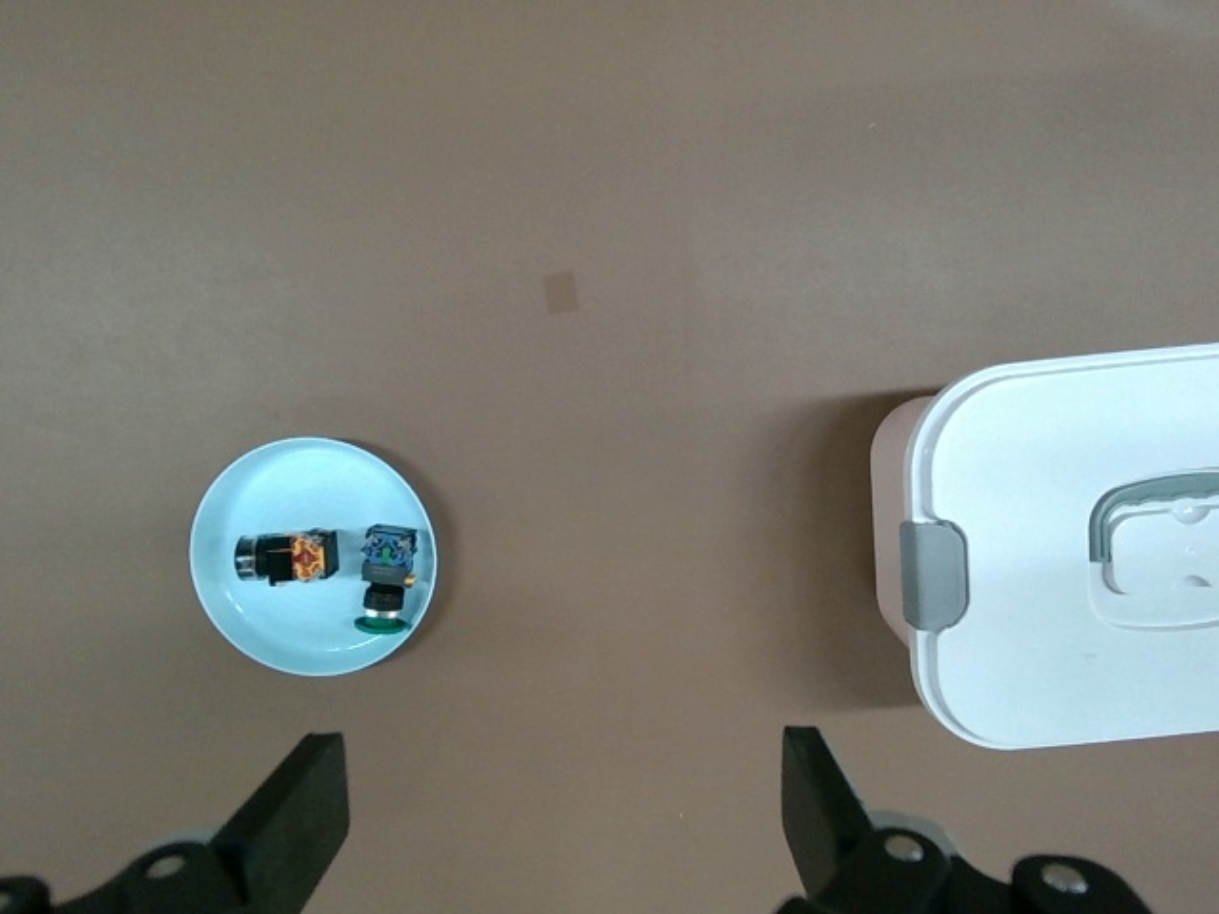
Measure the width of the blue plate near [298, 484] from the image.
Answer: Roughly 183 mm.
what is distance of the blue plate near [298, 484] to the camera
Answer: Roughly 563 mm.
